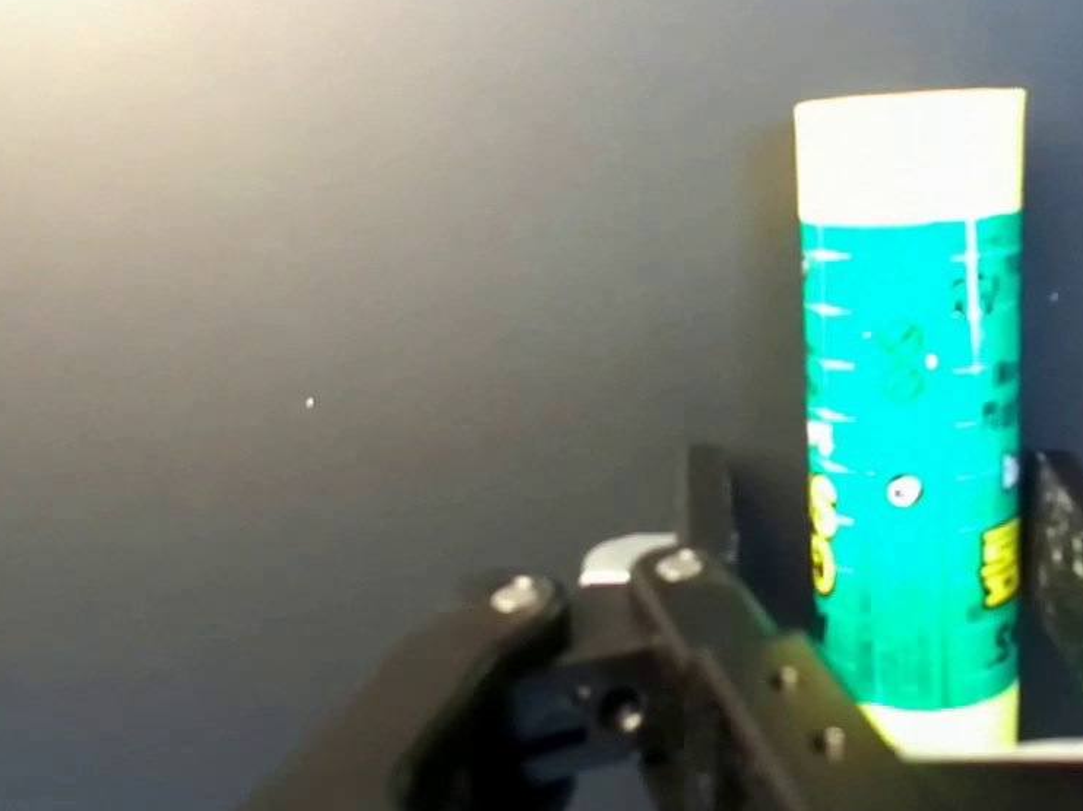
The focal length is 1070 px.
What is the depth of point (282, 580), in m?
0.185
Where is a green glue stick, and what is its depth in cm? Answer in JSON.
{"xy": [908, 158], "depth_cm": 13.4}
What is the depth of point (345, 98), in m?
0.169
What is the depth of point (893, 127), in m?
0.134
